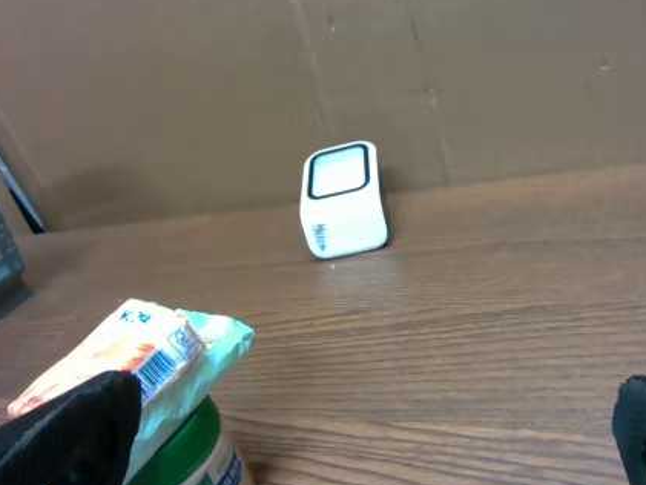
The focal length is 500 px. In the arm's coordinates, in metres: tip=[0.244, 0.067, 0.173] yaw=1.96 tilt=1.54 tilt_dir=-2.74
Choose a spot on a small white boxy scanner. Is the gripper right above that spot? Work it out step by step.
Small white boxy scanner: pixel (344, 217)
Spot straight below the gripper: below the picture
Error right in the picture ≈ -0.080 m
Error up in the picture ≈ 0.406 m
Picture right, in the arm's axes = (cos(yaw), sin(yaw)) = (cos(1.96), sin(1.96)) = (-0.379, 0.925)
Picture up, in the arm's axes = (-sin(yaw), cos(yaw)) = (-0.925, -0.379)
Move = error right × picture right + error up × picture up = -0.080 × (-0.379, 0.925) + 0.406 × (-0.925, -0.379) = (-0.345, -0.228) m
Target = tip + move = (0.244, 0.067) + (-0.345, -0.228) = (-0.101, -0.161) m
Distance to move = √((-0.345)² + (-0.228)²) = 0.414 m
Lined up (within 0.02 m)? 0.414 ≥ 0.02, so no
